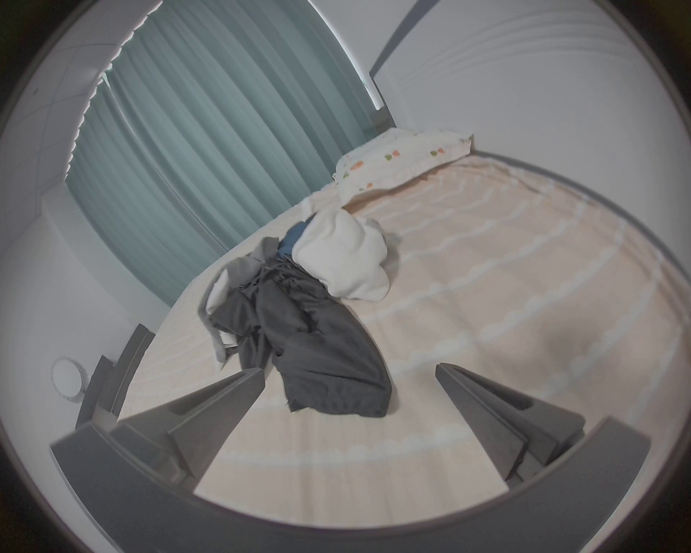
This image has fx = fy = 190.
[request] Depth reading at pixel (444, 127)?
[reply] 44.7 centimeters.
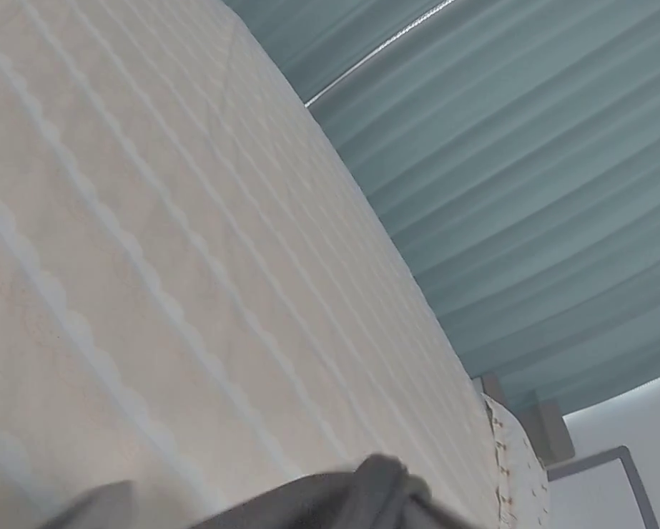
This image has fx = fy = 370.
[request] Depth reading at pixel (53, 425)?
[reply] 14.3 centimeters.
